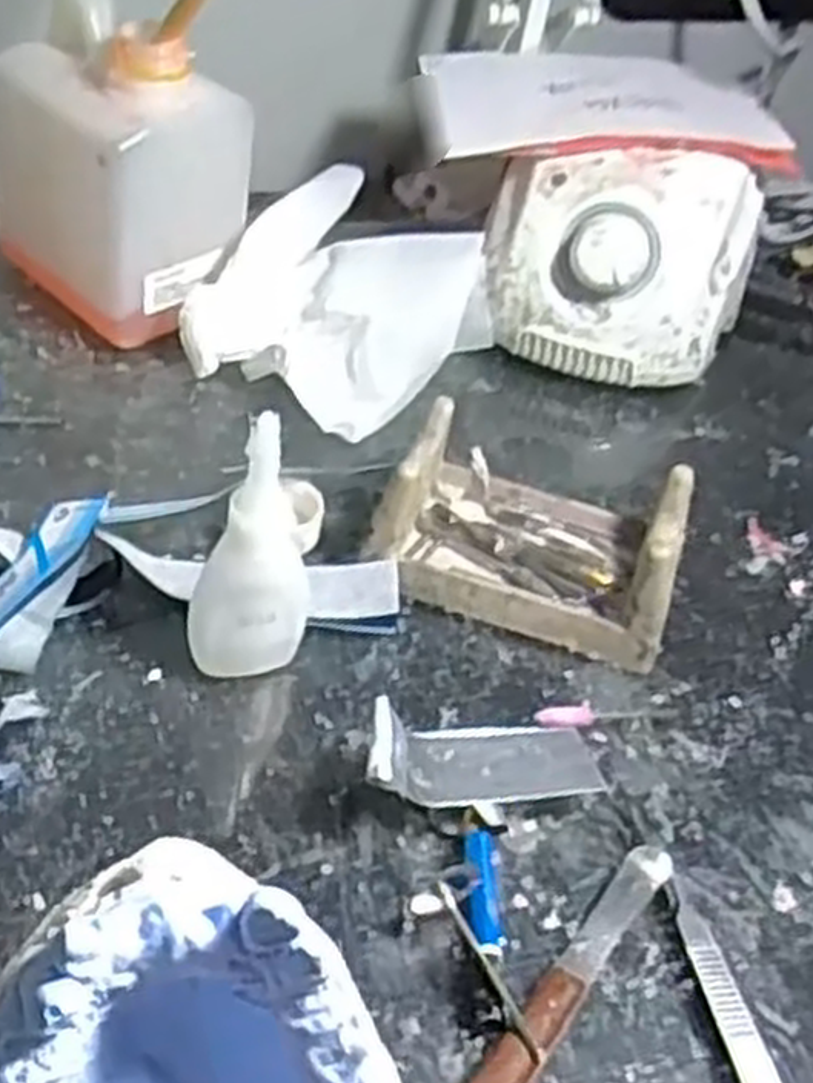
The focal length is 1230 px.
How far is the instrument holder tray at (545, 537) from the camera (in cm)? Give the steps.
Opposite edges: (383, 491), (676, 574)
Physical size ≈ 10.2 cm
Size in pixels = √((676 - 383)² + (574 - 491)²) = 305 px
Depth = focal length · physical size / size in pixels = 1230 · 10.2 / 305 = 41.1 cm
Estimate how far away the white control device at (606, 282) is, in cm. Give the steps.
Opposite edges: (483, 250), (756, 250)
Physical size ≈ 11.2 cm
Size in pixels = 756 - 483 = 273 px
Depth = focal length · physical size / size in pixels = 1230 · 11.2 / 273 = 50.5 cm
